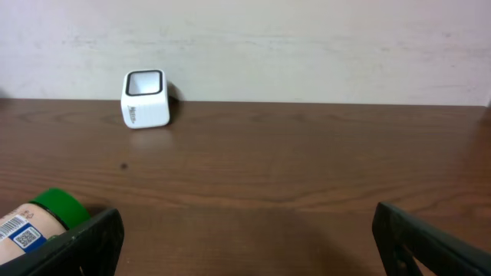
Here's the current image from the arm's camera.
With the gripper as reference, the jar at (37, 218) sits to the left.
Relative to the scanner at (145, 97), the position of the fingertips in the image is lower.
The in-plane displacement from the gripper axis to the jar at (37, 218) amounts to 7.3 in left and 3.5 in down.
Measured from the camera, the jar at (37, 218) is 8.8 in away.
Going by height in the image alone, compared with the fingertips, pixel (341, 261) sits lower.
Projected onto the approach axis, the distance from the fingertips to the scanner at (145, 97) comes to 15.2 in.
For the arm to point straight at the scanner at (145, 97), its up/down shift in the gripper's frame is 2.2 in down.
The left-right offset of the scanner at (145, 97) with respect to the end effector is 7.4 in left.
